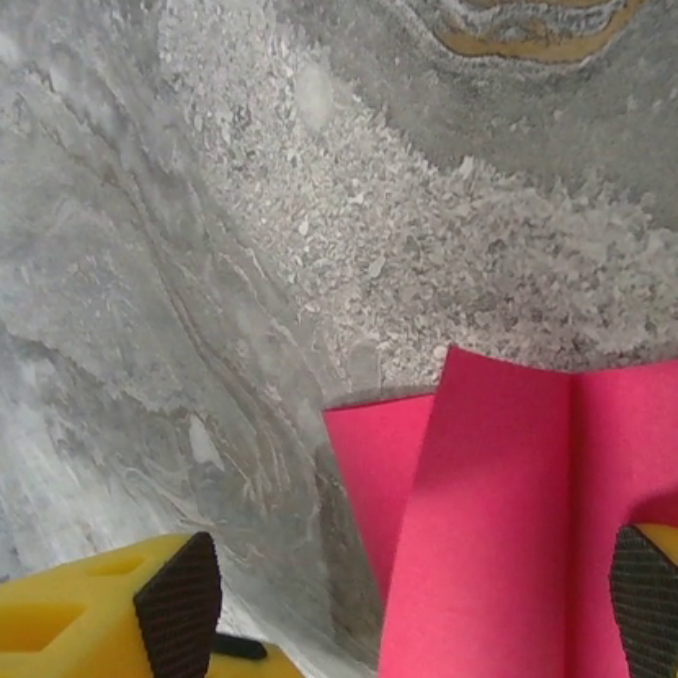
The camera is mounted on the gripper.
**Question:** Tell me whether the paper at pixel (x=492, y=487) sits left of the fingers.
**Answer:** nope

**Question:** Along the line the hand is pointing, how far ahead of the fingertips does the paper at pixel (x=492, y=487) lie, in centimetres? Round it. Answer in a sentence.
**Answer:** Along the tool axis, the paper at pixel (x=492, y=487) sits beyond the tool tip by 1 centimeter.

